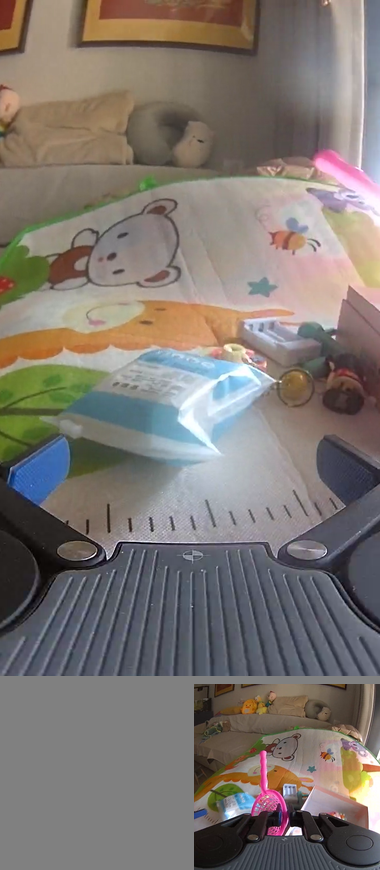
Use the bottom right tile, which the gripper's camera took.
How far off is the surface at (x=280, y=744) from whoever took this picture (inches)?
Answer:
28 in.
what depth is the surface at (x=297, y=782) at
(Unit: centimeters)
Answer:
44 cm.
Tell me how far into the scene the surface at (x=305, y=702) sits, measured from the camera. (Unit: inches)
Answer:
41 in.
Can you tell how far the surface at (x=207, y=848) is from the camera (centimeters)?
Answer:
3 cm.
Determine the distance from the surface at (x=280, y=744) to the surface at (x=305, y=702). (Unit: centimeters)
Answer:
80 cm.
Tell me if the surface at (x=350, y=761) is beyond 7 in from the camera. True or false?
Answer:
True.
